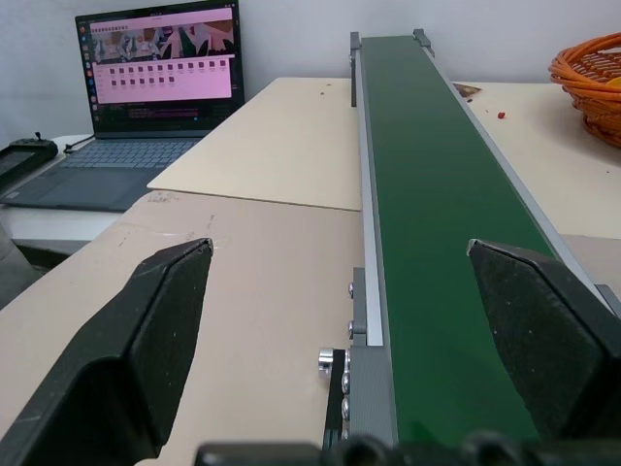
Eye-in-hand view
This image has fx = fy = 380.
closer to camera: the surface at (600, 259) or the surface at (322, 343)? -> surface at (322, 343)
The surface at (232, 40) farther than the surface at (343, 247) by in m? Digits only. -> 0.359
i need the depth for the surface at (420, 214)
I need it in m. Digits only. -> 0.202
I want to know how far the surface at (200, 26) is from the camera. I need it in m. Digits only. -> 0.661
Compute the depth of the surface at (463, 118) in camera coordinates. I need it in m. Digits only. -> 0.305
how far apart the surface at (463, 118) and the surface at (232, 40)
I need it in m. Digits only. -> 0.494
